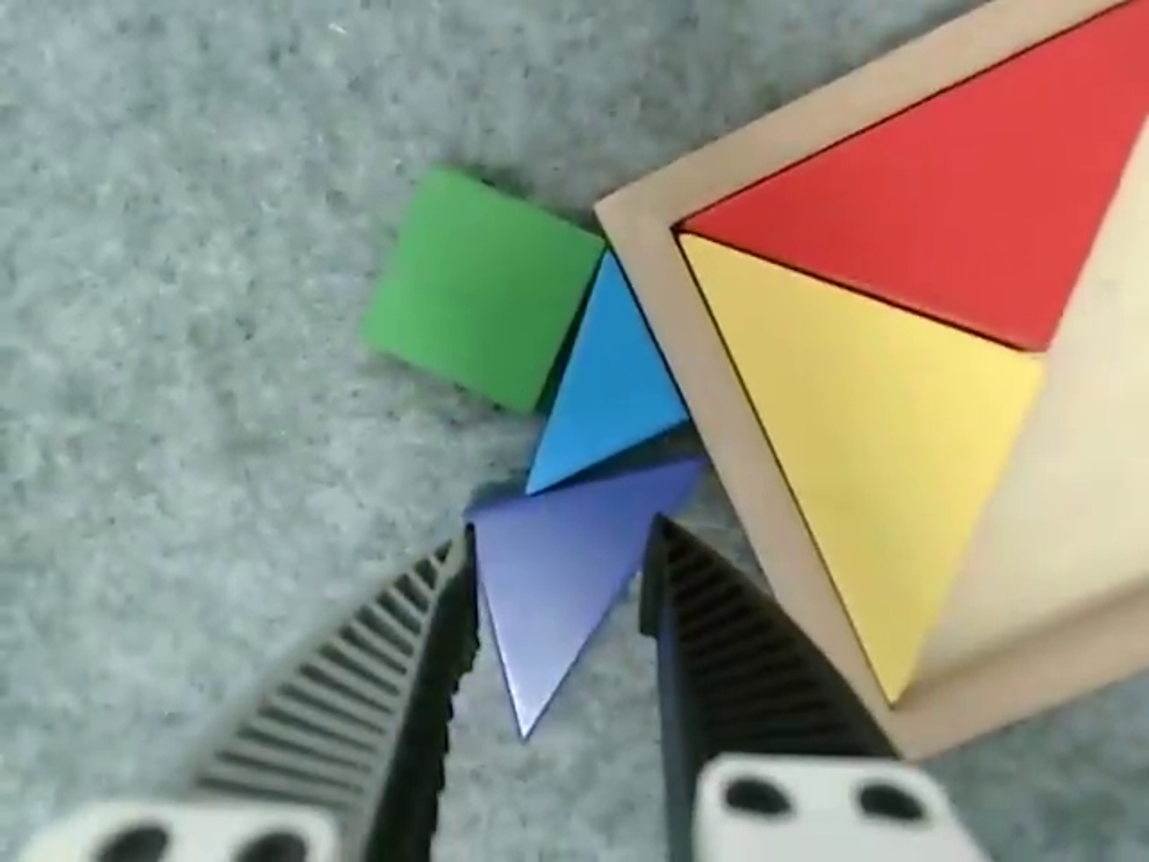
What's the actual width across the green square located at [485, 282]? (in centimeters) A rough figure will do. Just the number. 3
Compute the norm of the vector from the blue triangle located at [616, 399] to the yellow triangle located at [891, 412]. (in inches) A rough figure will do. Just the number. 2
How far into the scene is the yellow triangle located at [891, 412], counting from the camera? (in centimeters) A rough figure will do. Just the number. 15
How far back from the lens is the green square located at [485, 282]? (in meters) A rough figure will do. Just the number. 0.15
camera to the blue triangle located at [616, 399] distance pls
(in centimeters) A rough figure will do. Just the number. 15
